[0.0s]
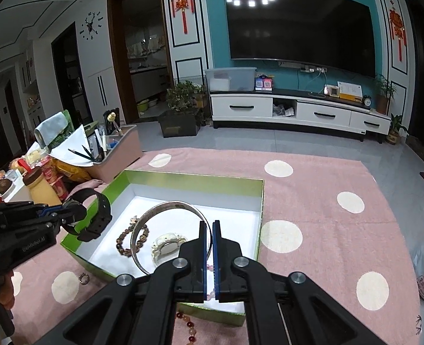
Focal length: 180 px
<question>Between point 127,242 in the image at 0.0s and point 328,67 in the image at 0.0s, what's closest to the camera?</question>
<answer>Point 127,242 in the image at 0.0s is nearer.</answer>
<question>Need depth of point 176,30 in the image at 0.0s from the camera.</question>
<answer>It's about 1595 millimeters away.</answer>
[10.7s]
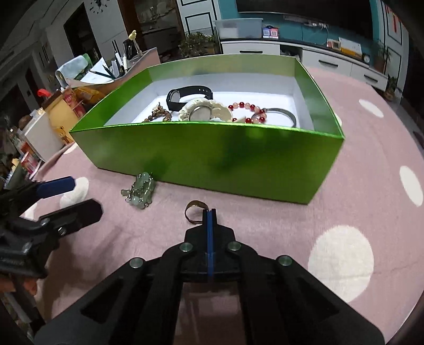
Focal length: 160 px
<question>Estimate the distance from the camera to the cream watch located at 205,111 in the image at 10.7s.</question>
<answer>188 millimeters.</answer>
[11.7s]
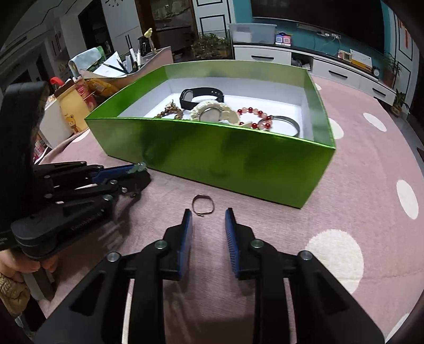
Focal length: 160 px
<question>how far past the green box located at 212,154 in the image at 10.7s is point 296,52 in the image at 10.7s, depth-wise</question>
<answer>Roughly 1075 millimeters.</answer>
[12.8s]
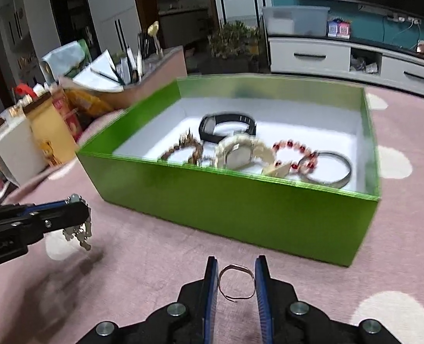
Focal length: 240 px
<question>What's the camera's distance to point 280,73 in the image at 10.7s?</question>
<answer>It's 207 millimeters away.</answer>
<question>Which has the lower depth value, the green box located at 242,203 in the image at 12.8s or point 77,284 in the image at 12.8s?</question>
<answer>The green box located at 242,203 in the image at 12.8s is in front.</answer>
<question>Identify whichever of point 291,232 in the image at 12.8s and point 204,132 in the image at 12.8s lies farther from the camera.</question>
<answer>That would be point 204,132 in the image at 12.8s.</answer>
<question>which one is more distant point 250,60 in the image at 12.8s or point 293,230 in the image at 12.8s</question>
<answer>Probably point 250,60 in the image at 12.8s.</answer>
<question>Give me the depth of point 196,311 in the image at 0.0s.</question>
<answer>The camera is 148 millimeters from point 196,311 in the image at 0.0s.</answer>
